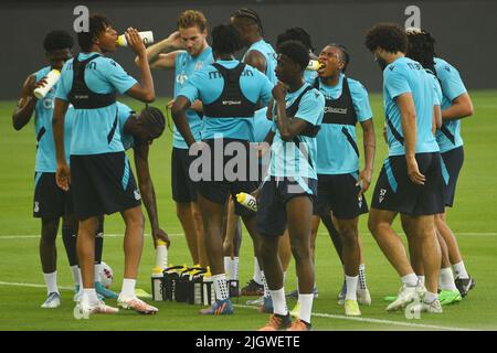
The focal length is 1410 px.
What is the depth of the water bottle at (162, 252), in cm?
1319.5
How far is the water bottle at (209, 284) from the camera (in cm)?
1263.3
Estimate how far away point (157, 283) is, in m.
12.953
